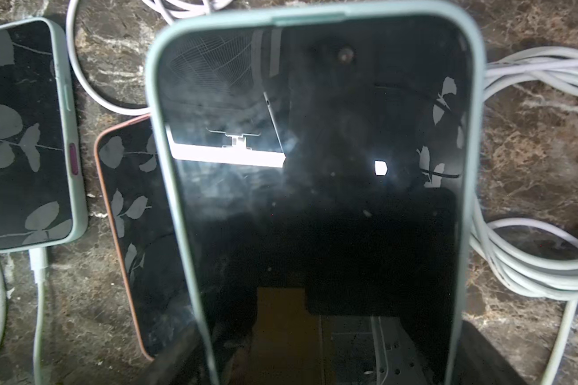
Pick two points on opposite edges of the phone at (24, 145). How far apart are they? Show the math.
Physical size ≈ 15.5 cm
Edge pixels: (10, 23), (37, 246)
Apparent size = √((37 - 10)² + (246 - 23)²) = 225 px
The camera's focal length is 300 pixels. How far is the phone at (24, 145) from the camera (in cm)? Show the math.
Distance = focal length · physical size / apparent size = 300 · 15.5 / 225 = 20.7 cm
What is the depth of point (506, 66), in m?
0.181
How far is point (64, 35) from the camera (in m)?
0.222
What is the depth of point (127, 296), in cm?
21.4
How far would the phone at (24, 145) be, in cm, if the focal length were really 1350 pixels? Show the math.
Distance = focal length · physical size / apparent size = 1350 · 15.5 / 225 = 93.0 cm
